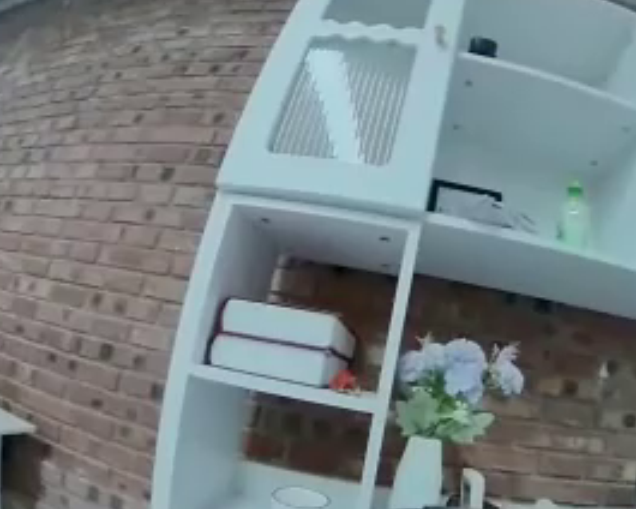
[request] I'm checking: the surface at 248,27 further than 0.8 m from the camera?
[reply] Yes.
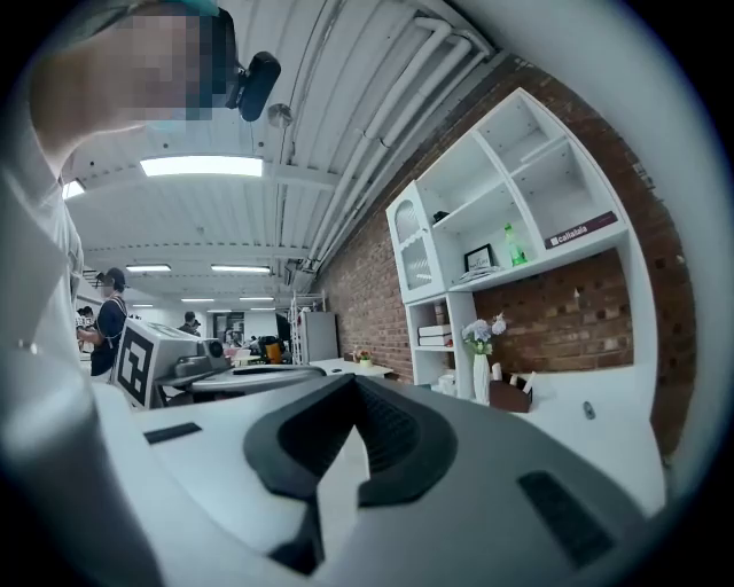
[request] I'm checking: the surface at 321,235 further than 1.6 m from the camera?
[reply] Yes.
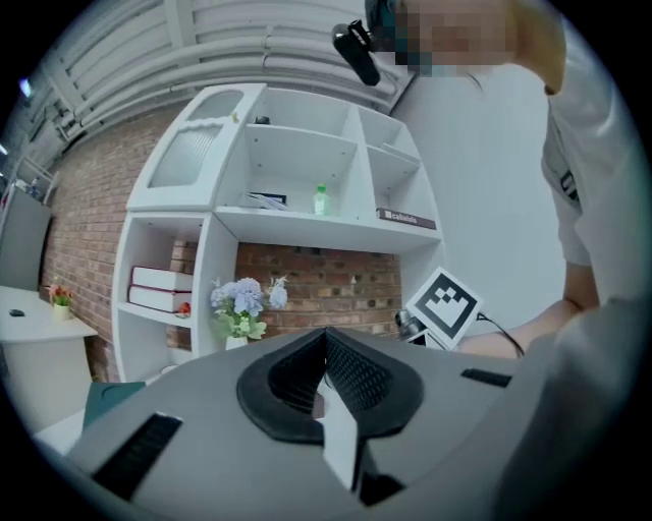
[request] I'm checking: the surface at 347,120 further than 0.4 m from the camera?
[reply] Yes.
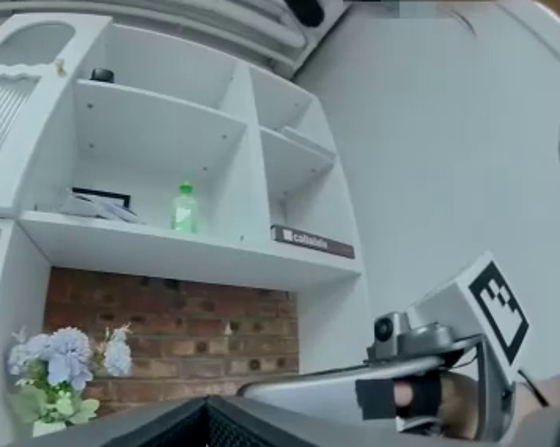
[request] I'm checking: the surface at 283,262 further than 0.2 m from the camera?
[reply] Yes.
